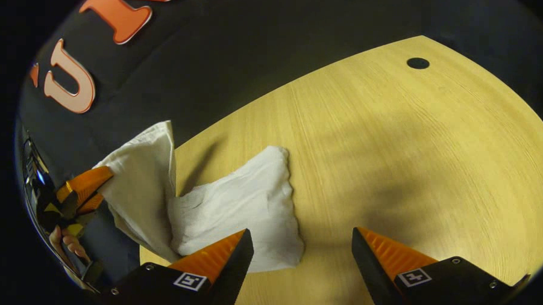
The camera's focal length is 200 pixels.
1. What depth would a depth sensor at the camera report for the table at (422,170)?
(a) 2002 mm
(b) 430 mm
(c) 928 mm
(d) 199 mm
d
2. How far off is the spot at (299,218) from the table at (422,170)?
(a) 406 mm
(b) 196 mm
b
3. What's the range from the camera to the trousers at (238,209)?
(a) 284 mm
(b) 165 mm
a
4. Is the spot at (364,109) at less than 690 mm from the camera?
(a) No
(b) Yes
b
